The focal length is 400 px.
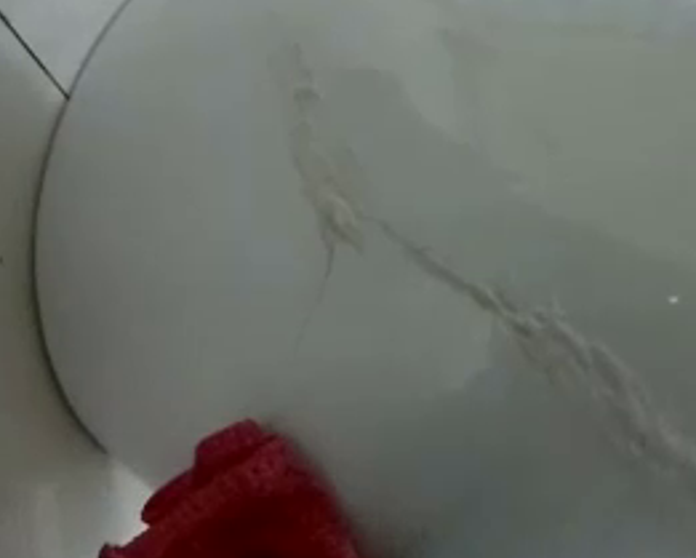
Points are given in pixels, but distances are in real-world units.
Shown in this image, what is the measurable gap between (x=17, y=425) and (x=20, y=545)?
0.194ft

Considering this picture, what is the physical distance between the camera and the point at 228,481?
0.093 m

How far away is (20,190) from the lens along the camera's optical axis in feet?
0.481

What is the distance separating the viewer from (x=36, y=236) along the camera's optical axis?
15.3 cm

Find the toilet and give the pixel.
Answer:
(548, 262)

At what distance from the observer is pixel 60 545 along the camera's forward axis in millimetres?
144

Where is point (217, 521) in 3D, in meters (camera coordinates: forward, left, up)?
(0.089, 0.035, -0.062)

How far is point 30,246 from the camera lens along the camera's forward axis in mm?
153

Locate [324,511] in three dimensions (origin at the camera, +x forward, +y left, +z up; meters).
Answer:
(0.093, 0.006, -0.060)

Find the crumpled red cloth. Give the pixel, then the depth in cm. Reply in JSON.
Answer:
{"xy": [257, 553], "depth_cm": 8.5}

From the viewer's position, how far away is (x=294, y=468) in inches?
3.82

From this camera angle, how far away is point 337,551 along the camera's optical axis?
8.7cm

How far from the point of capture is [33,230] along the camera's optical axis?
0.154 metres
